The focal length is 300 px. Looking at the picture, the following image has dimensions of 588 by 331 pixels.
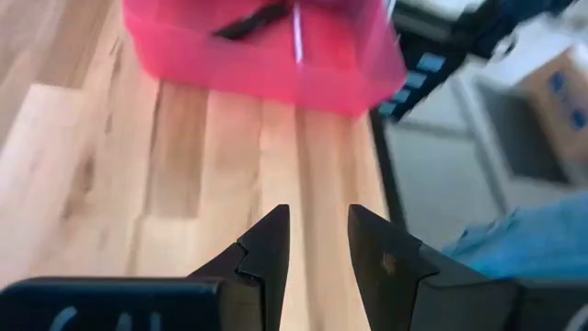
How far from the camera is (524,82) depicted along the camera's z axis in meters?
2.256

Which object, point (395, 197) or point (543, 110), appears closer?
point (395, 197)

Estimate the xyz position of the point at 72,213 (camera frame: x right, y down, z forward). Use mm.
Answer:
(-153, 33, 205)

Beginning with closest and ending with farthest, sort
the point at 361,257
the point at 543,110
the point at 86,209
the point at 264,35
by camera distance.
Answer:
the point at 361,257, the point at 86,209, the point at 264,35, the point at 543,110

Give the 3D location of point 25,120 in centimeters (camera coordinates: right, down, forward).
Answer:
(-19.9, -3.3, 22.0)

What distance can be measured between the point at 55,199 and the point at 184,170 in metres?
0.088

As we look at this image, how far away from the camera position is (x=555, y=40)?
2743 millimetres

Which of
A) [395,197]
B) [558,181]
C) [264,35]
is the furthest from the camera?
[558,181]

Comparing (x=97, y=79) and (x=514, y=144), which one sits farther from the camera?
(x=514, y=144)

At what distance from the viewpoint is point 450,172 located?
62.44 inches

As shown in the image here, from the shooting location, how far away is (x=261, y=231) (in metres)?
0.081

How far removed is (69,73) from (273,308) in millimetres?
279

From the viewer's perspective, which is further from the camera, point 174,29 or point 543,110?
point 543,110

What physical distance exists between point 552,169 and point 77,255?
2590 mm

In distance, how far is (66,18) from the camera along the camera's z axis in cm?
27.0

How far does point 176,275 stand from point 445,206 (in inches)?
59.29

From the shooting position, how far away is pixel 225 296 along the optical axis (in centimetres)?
3.5

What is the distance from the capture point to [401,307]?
6.7 cm

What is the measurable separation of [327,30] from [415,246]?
380 mm

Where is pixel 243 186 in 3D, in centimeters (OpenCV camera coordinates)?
(-4.4, 1.8, 26.0)

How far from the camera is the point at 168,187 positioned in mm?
237

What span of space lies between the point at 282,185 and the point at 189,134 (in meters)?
0.095

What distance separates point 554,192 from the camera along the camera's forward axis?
1.859m
